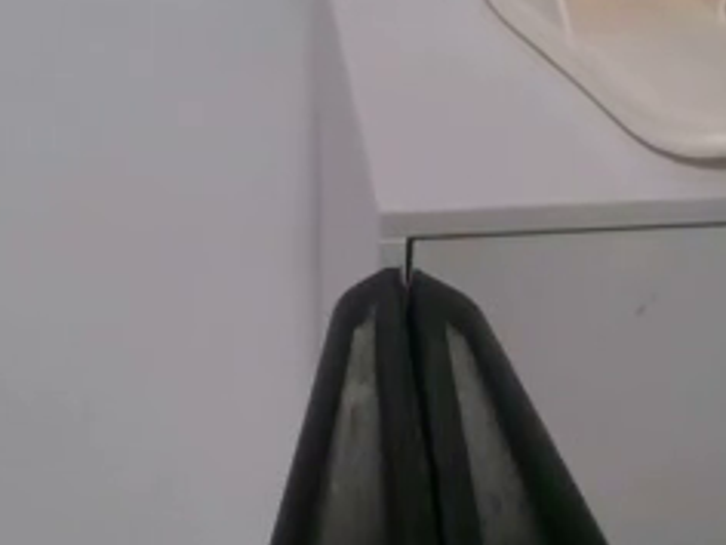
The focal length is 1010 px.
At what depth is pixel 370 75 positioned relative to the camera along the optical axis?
33.4cm

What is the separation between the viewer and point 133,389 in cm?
59.6

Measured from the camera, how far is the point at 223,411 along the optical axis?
61.4 cm

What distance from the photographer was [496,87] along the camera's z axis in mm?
330

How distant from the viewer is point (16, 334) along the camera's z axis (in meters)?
0.564

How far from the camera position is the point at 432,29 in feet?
1.208

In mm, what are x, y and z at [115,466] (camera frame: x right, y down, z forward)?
(-160, 125, 631)

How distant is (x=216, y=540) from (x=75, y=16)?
1.214 feet

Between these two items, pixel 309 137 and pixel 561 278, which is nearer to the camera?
pixel 561 278

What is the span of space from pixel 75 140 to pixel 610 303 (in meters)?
0.312

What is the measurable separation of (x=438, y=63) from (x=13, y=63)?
23.6 cm

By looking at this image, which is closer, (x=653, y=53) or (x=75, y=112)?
(x=653, y=53)

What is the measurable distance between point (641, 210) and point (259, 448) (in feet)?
1.322

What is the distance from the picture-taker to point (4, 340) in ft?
1.858

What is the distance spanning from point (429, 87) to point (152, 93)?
0.213m

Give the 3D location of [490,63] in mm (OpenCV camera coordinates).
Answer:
(42, -69, 346)

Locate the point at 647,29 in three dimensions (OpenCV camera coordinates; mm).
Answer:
(93, -79, 342)

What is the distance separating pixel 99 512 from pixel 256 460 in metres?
0.114

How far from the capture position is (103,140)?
508 millimetres

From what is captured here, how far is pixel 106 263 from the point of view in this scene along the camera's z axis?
0.547 meters

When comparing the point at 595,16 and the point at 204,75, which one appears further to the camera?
the point at 204,75
